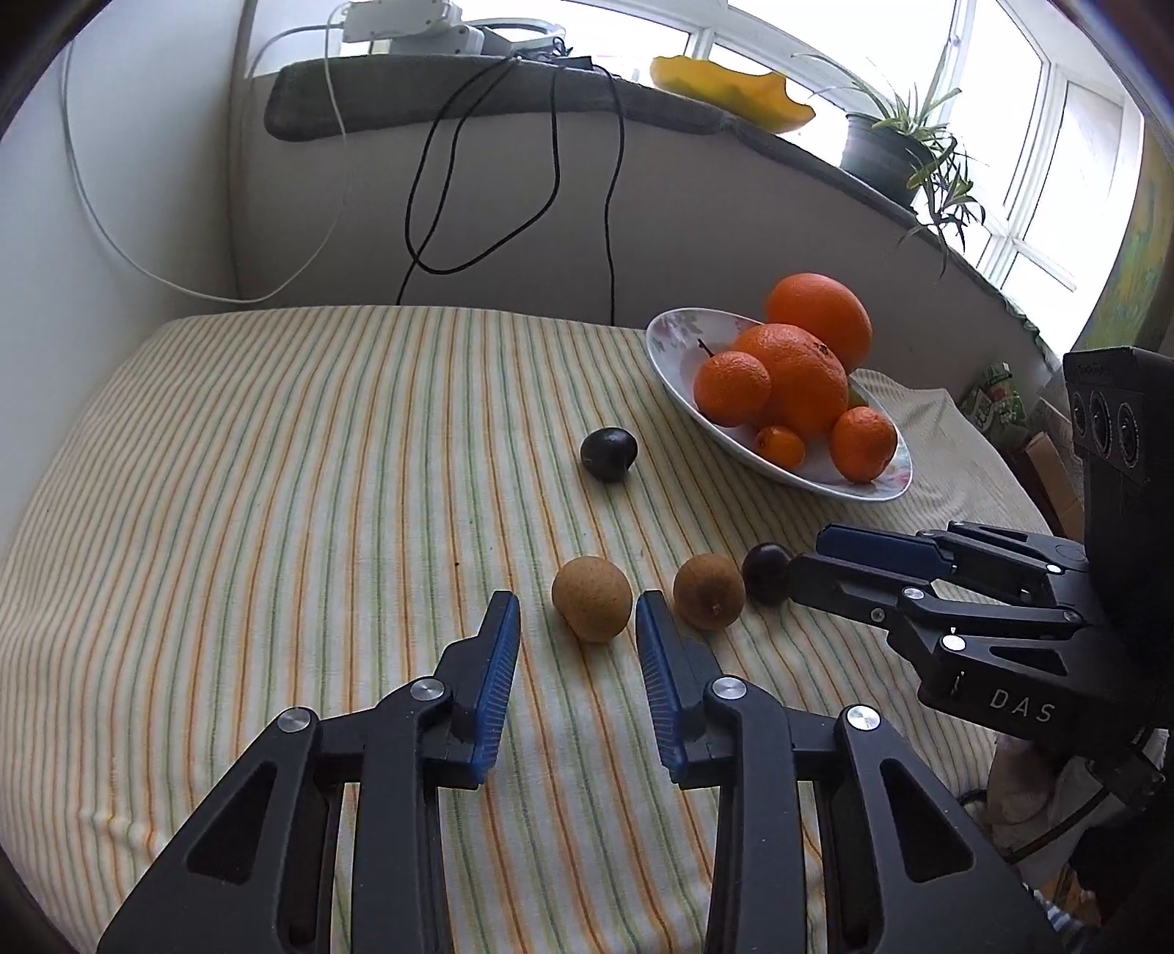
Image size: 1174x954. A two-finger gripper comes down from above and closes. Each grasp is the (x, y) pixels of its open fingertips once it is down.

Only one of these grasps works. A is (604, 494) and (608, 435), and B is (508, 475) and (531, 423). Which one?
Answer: A

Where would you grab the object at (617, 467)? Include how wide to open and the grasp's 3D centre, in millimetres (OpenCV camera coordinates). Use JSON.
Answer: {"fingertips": [[602, 424], [605, 507]], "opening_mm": 53, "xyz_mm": [11, -11, 197]}

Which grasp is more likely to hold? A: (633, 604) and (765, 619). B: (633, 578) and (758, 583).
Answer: A

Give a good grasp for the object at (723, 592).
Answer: [[652, 558], [752, 643]]

